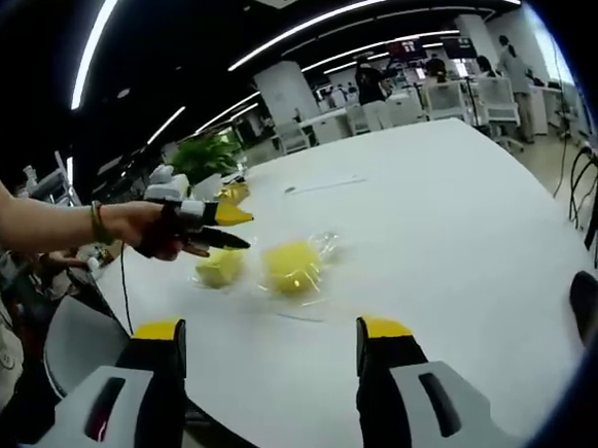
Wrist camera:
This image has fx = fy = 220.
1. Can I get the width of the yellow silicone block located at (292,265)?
3.2 inches
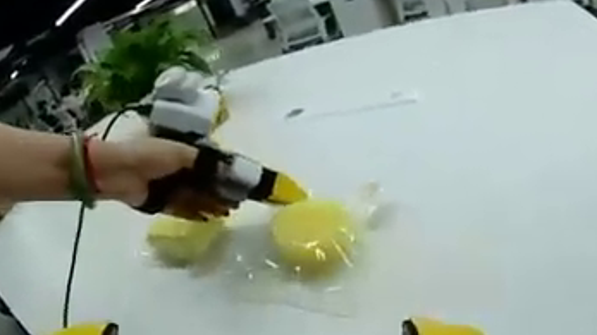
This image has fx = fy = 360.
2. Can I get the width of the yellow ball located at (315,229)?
3.0 inches
